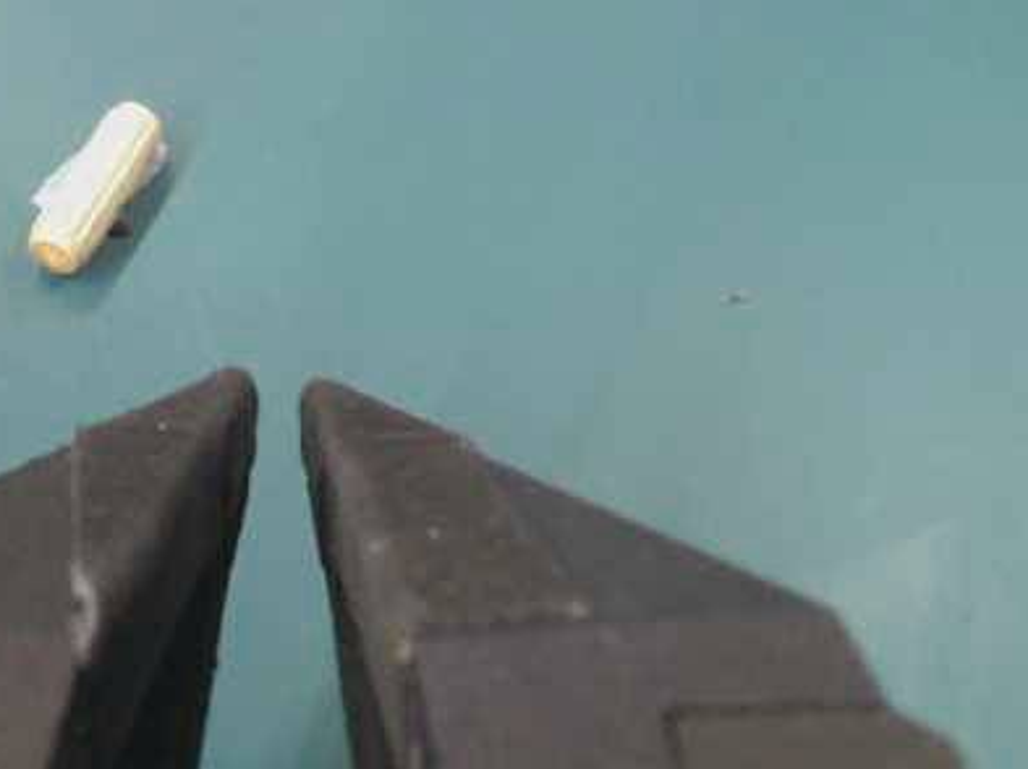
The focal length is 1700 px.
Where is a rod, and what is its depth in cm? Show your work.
Pixel: (92, 184)
Endpoints: (63, 164), (124, 209)
Apparent size = √((124 − 63)² + (209 − 164)²) = 76 px
Physical size ≈ 1.0 cm
Depth = focal length × physical size ÷ apparent size = 1700 × 1.0 ÷ 76 = 22.4 cm
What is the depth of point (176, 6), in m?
0.253
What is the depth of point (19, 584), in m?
0.096
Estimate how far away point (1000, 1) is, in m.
0.274
